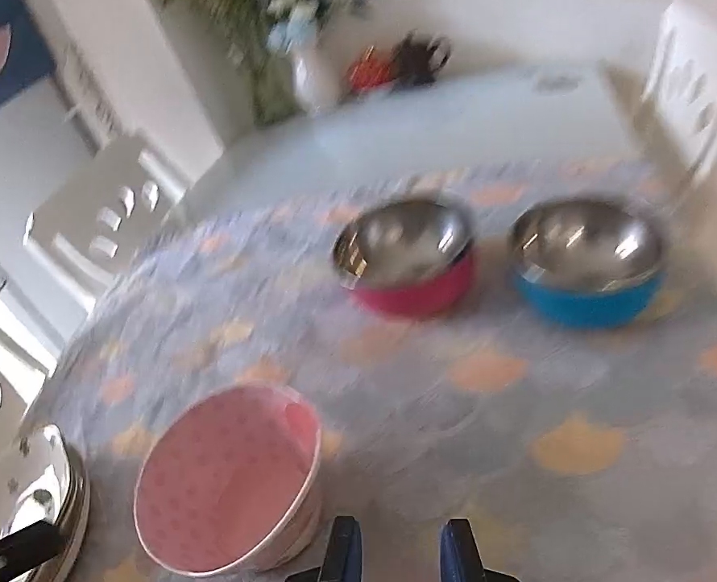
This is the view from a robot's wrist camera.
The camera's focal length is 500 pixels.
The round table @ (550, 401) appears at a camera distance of 31.3 centimeters.
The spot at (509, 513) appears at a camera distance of 26.1 centimeters.
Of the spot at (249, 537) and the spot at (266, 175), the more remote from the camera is the spot at (266, 175).
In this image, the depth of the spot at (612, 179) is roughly 50.8 centimeters.
